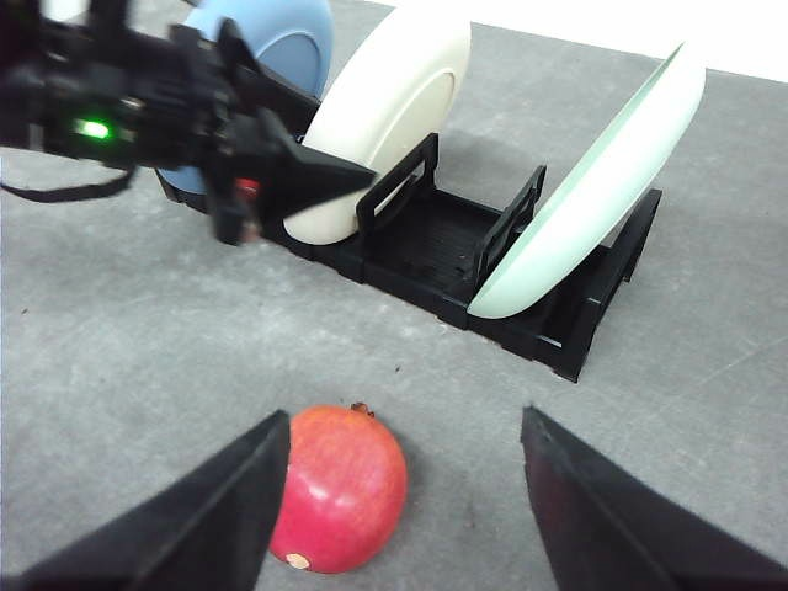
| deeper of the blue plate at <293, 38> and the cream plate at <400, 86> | The blue plate. |
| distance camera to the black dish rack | 45.1 cm. |
